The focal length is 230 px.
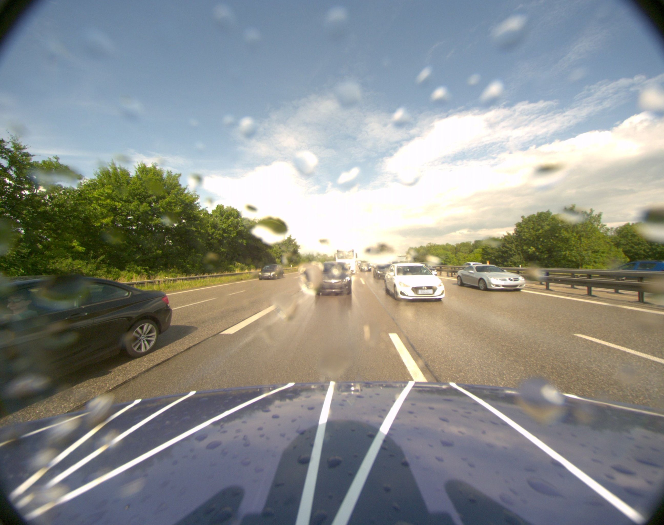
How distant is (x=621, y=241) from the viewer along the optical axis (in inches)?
2407

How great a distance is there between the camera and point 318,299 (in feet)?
35.5

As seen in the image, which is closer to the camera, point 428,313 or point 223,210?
point 428,313

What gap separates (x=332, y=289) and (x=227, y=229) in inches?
888

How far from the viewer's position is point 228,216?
29.2 m

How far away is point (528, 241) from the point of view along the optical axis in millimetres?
49709

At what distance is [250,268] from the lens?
110 ft

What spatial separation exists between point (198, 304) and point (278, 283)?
1003cm

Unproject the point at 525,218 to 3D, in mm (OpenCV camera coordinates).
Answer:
(40209, -9654, 48810)

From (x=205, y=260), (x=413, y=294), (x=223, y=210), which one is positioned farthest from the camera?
(x=223, y=210)

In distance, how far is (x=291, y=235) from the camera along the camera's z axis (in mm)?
58429

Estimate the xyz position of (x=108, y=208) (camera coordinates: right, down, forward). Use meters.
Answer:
(-14.13, -3.58, 14.67)

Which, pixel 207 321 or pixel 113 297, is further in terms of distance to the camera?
pixel 207 321

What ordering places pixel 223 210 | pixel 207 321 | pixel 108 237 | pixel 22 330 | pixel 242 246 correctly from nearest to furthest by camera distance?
pixel 22 330 → pixel 207 321 → pixel 108 237 → pixel 223 210 → pixel 242 246

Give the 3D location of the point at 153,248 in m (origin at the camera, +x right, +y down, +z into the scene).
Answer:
(-14.43, -1.30, 18.67)

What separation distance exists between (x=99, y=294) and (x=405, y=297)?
27.3 feet

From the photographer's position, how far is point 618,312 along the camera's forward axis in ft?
22.7

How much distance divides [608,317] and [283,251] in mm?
55993

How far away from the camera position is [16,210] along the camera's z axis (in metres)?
11.3

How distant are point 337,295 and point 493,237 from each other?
6259cm

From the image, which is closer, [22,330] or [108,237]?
[22,330]

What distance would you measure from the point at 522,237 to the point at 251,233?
186ft

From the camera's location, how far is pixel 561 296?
1014 centimetres
